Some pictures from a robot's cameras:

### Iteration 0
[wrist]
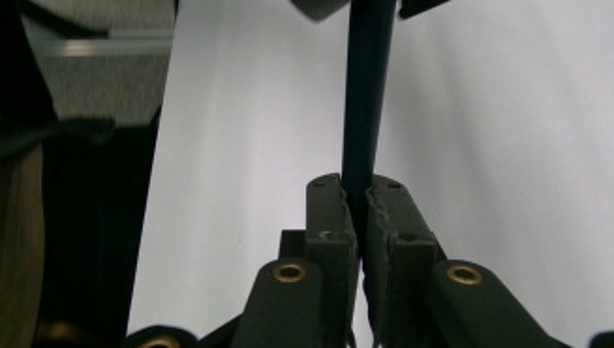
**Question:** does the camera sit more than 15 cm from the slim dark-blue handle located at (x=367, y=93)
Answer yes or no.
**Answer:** No.

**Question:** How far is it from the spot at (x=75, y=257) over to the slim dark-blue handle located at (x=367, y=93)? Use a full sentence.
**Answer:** In the real scene, the spot at (x=75, y=257) and the slim dark-blue handle located at (x=367, y=93) are separated by 26.9 cm, point to point.

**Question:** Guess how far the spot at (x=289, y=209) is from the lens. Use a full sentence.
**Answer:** The spot at (x=289, y=209) appears at a camera distance of 19.1 cm.

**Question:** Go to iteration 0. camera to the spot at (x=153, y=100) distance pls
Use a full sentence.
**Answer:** The estimated depth of the spot at (x=153, y=100) from the camera is 95.4 cm.

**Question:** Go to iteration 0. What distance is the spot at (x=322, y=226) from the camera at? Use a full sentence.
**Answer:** The distance between the camera and the spot at (x=322, y=226) comes out to 8.1 cm.


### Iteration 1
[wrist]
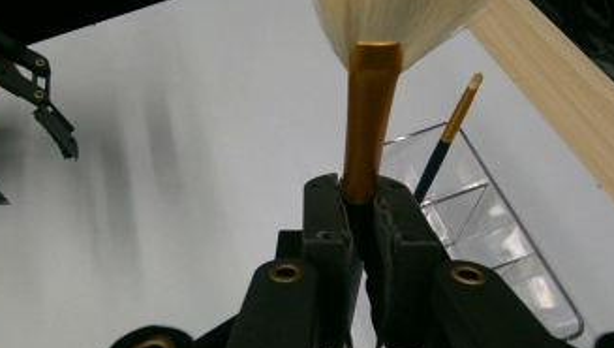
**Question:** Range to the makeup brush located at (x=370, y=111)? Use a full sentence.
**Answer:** The distance from the camera to the makeup brush located at (x=370, y=111) is 8.4 cm.

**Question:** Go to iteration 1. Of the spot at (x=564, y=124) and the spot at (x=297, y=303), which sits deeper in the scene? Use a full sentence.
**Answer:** Out of the spot at (x=564, y=124) and the spot at (x=297, y=303), the one further from the camera is the spot at (x=564, y=124).

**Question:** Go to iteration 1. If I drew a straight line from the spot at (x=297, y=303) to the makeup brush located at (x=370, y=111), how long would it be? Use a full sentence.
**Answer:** The segment joining the spot at (x=297, y=303) and the makeup brush located at (x=370, y=111) has a length of 4.1 cm.


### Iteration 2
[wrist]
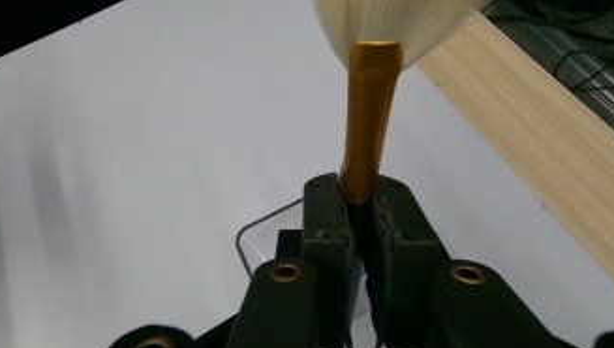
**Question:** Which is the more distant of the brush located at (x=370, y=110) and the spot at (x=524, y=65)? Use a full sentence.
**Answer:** Between the brush located at (x=370, y=110) and the spot at (x=524, y=65), the more distant from the lens is the spot at (x=524, y=65).

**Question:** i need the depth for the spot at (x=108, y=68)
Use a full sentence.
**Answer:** The distance between the camera and the spot at (x=108, y=68) comes out to 39.1 cm.


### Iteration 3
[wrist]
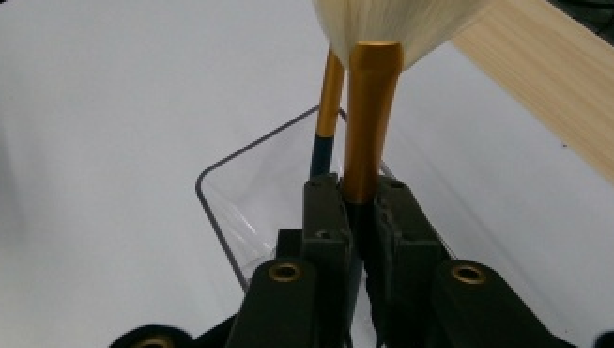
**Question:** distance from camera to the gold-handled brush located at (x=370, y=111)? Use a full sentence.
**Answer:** The distance between the camera and the gold-handled brush located at (x=370, y=111) comes out to 8.4 cm.

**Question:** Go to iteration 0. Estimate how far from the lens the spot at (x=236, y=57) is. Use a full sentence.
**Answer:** From where the picture was taken, the spot at (x=236, y=57) is about 24.1 cm away.

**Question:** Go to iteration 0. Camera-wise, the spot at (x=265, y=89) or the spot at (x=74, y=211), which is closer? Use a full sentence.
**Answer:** The spot at (x=265, y=89) and the spot at (x=74, y=211) differ in depth, and the closer of them is the spot at (x=265, y=89).

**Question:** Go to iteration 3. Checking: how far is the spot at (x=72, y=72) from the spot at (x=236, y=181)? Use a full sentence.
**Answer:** From the spot at (x=72, y=72) to the spot at (x=236, y=181) it is 25.4 cm.

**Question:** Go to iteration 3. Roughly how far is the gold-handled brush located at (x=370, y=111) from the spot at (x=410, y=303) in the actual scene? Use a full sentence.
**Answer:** The direct distance between the gold-handled brush located at (x=370, y=111) and the spot at (x=410, y=303) works out to 3.8 cm.

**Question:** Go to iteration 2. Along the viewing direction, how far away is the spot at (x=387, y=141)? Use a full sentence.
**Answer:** The distance between the camera and the spot at (x=387, y=141) comes out to 31.6 cm.

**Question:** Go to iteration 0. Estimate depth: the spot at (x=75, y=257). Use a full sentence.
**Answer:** Seen from the camera, the spot at (x=75, y=257) lies at a depth of 27.7 cm.

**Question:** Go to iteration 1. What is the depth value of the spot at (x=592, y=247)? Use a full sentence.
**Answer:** The distance between the lens and the spot at (x=592, y=247) is 29.7 cm.

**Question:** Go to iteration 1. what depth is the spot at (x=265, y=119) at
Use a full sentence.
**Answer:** Seen from the camera, the spot at (x=265, y=119) lies at a depth of 38.9 cm.

